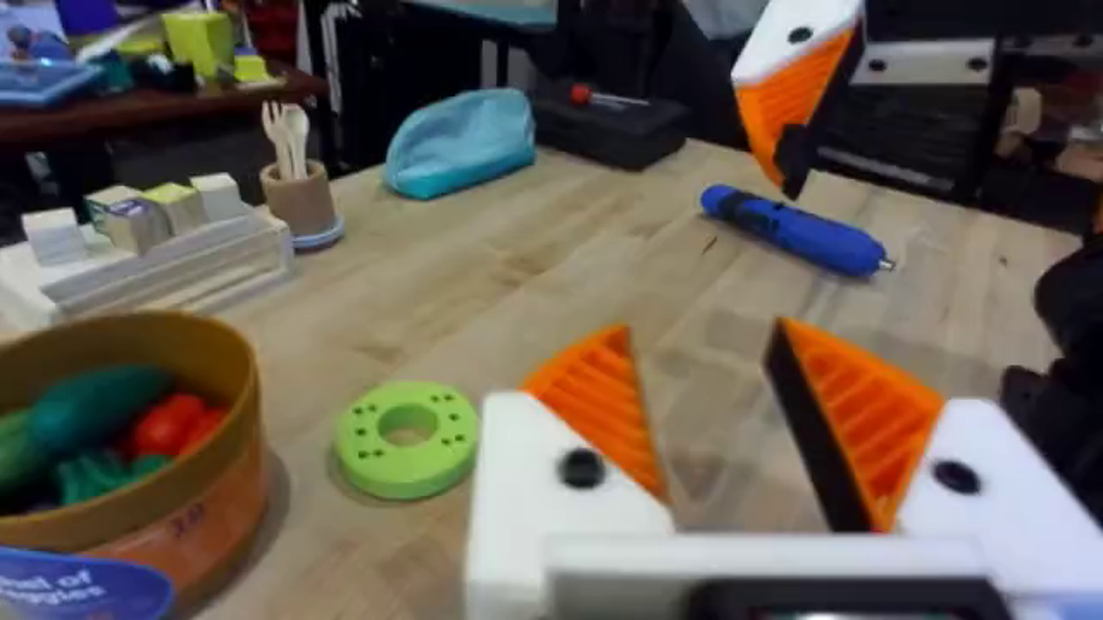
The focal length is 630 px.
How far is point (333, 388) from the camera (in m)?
0.440
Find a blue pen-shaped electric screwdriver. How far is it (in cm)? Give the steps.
Location: (793, 231)
Edge pixels: (788, 253), (803, 210)
Size in the image = √((803 − 788)² + (253 − 210)²) = 46 px
Actual size ≈ 4.6 cm
Distance = focal length × actual size / size in the image = 630 × 4.6 / 46 = 63.0 cm
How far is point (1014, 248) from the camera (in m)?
0.719
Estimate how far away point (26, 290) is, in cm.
42.7
